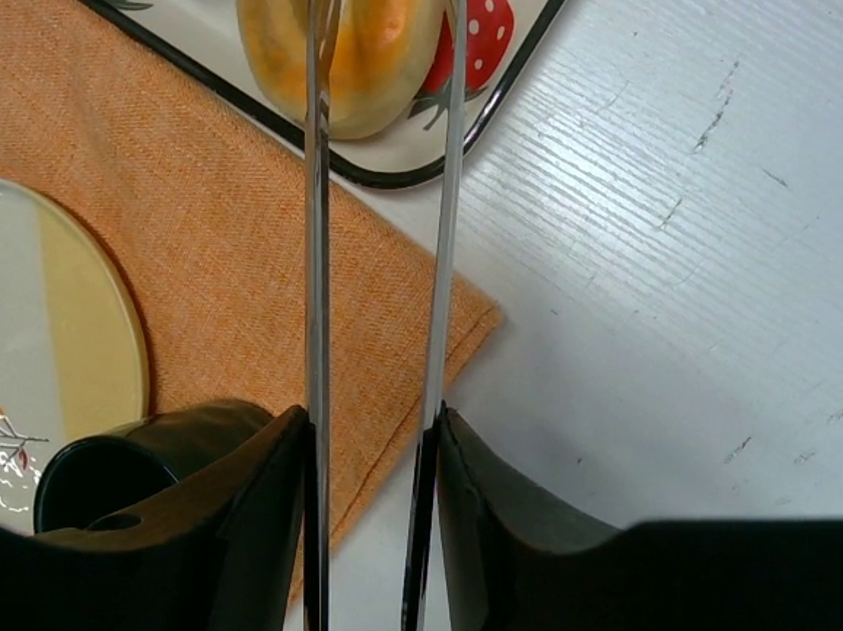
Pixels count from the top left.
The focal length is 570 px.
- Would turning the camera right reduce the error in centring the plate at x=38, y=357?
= no
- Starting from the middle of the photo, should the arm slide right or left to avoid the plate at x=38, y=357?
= right
